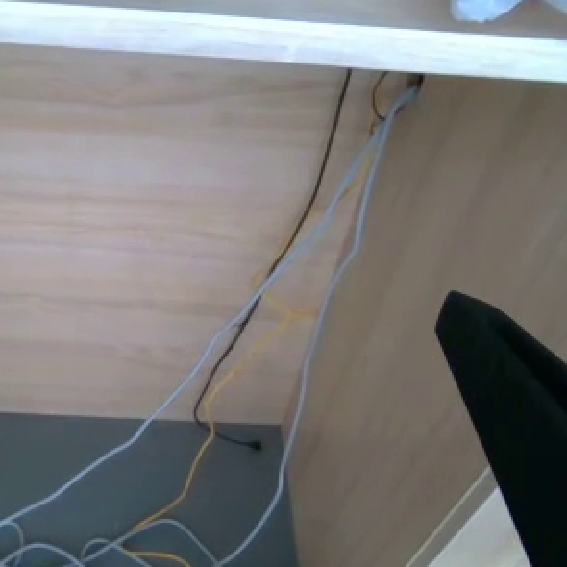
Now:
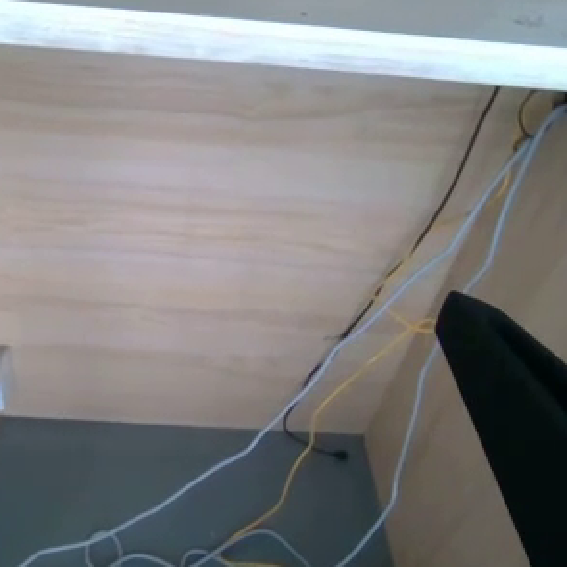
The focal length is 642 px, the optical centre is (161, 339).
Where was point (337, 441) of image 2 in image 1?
[251, 431]
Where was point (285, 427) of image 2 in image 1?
[195, 417]
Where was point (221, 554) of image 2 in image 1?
[123, 543]
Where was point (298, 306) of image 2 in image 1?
[192, 295]
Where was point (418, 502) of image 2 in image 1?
[313, 491]
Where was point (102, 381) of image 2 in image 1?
[11, 371]
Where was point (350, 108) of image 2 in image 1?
[209, 94]
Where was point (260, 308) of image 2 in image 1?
[154, 297]
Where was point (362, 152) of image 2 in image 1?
[228, 139]
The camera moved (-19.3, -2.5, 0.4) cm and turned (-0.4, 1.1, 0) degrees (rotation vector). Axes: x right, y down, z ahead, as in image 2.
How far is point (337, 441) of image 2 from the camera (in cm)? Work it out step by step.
Same point in image 1: (251, 431)
Lens distortion: small
With the camera's turn undone = (251, 431) rotated by (0.4, -1.1, 0) degrees = (238, 426)
Shift in x = 238 - 337 = -99 px
Pixels from centre = 238 - 161 = 77 px
Depth = (focal length × move right - pixels from centre × move ahead) / shift = (642 × (-19.3) - 77 × 0.4) / (-99) = (-12390.6 - 30.8) / (-99) = -12421.4 / (-99) = 125.5 cm
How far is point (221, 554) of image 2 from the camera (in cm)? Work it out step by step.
Same point in image 1: (123, 543)
Lens distortion: small
With the camera's turn undone = (123, 543) rotated by (0.4, -1.1, 0) degrees = (111, 538)
Shift in x = 111 - 221 = -110 px
Pixels from centre = 111 - 161 = -50 px
Depth = (focal length × move right - pixels from centre × move ahead) / shift = (642 × (-19.3) - (-50) × 0.4) / (-110) = (-12390.6 - (-20)) / (-110) = -12370.6 / (-110) = 112.5 cm
